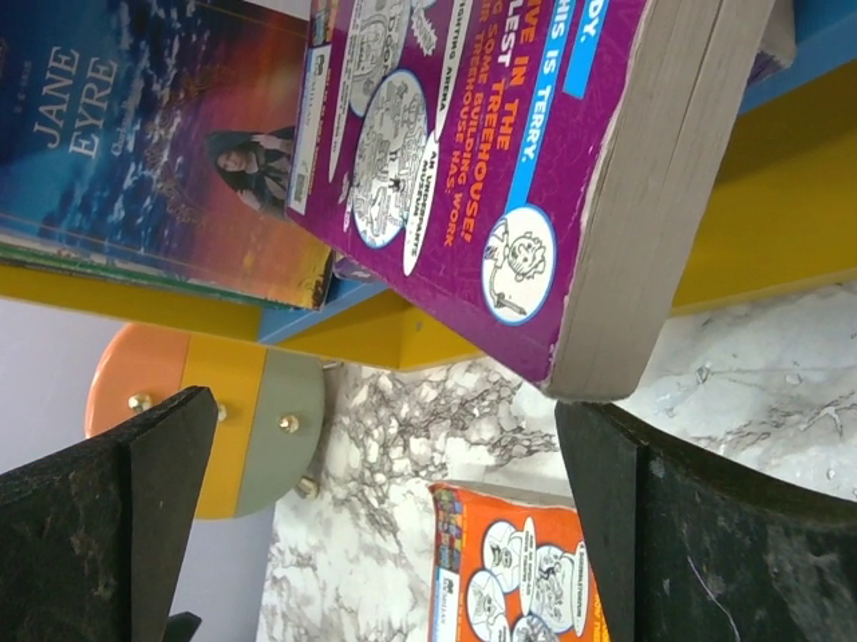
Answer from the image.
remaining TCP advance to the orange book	17 mm
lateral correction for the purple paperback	20 mm right
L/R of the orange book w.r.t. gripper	right
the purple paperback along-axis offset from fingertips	46 mm
